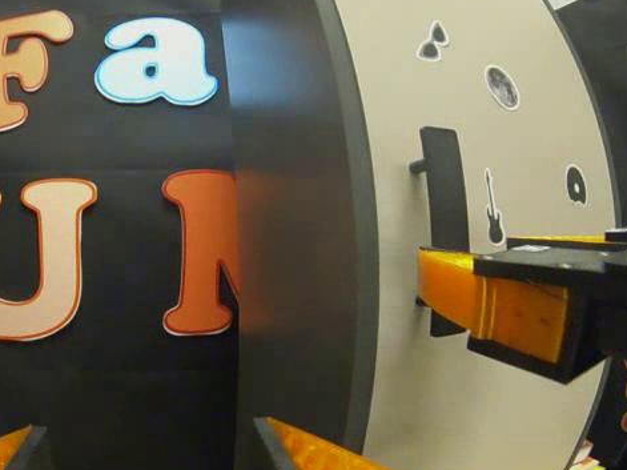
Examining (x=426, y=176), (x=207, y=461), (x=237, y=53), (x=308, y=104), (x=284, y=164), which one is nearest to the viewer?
(x=426, y=176)

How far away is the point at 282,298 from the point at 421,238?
7.30 inches

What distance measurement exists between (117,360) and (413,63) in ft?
2.039

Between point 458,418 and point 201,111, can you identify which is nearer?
point 458,418

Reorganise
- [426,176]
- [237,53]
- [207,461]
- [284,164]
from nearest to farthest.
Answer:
[426,176]
[284,164]
[237,53]
[207,461]

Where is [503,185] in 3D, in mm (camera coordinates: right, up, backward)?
(167, 45, -337)

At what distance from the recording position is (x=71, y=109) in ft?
1.967

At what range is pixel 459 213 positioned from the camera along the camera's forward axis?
28.2 centimetres

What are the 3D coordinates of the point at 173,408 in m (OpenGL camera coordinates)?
(-0.212, -0.333, -0.634)

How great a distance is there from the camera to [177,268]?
642 millimetres

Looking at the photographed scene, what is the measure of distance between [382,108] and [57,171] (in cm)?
53.9

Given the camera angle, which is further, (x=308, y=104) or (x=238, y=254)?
(x=238, y=254)

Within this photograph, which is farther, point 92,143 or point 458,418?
point 92,143

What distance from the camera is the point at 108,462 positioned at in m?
0.596

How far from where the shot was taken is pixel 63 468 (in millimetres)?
568

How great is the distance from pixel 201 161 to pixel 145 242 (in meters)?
0.178

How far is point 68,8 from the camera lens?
2.036ft

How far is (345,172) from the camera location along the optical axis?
0.983 feet

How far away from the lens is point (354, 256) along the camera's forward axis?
0.966 feet

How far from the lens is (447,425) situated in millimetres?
316

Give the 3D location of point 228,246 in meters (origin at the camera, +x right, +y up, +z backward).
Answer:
(-0.135, -0.022, -0.669)

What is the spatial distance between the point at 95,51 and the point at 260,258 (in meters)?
0.524

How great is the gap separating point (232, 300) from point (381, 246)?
43.1 cm
